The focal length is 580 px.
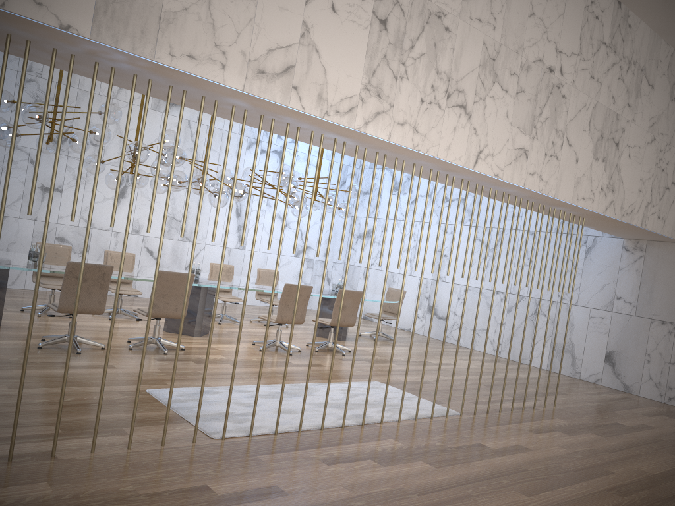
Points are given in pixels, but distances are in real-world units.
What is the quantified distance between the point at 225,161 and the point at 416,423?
3.19m

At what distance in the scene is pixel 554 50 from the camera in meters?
6.18

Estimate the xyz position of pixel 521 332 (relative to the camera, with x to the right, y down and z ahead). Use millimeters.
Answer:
(3475, 1504, 11065)

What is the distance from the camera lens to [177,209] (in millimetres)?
12139

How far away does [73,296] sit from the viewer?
6365 millimetres

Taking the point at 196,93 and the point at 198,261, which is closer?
the point at 196,93

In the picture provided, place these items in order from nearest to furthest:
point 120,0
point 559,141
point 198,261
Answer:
1. point 120,0
2. point 559,141
3. point 198,261

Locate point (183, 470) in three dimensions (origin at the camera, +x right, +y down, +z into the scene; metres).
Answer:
(-0.99, 1.39, 3.74)

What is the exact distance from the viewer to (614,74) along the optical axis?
7.05 m

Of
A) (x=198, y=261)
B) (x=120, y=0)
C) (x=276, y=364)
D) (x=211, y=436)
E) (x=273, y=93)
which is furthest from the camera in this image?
(x=198, y=261)

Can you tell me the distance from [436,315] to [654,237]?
4.88 meters

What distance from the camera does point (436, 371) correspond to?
8724 millimetres

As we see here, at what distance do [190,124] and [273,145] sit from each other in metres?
2.06

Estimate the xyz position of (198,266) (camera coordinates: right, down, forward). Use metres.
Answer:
(-2.08, 0.20, 8.75)

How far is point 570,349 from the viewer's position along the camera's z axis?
10.3m

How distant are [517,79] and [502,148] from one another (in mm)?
717

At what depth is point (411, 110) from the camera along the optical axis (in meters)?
4.93

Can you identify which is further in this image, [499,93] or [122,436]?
[499,93]

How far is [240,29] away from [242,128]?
69 centimetres

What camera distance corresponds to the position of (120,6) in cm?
336

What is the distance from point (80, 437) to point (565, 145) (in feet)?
18.2

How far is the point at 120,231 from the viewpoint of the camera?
11.4 meters
